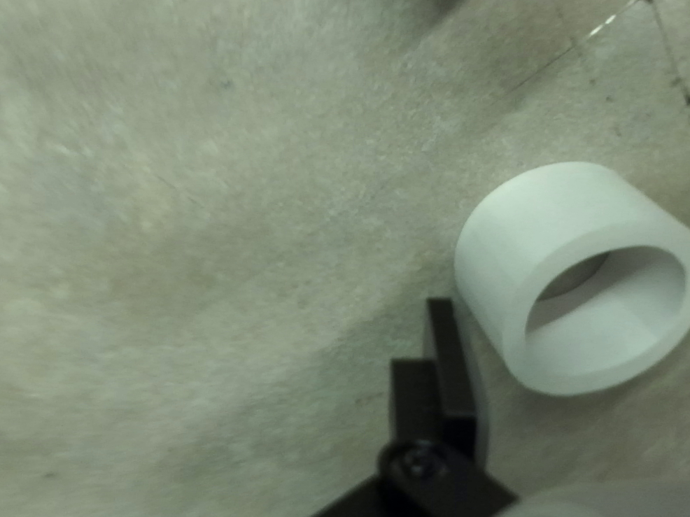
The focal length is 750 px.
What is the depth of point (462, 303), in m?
0.254
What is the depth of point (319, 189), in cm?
21.8
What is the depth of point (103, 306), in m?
0.220
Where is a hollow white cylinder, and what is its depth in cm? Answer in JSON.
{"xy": [518, 250], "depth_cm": 21.2}
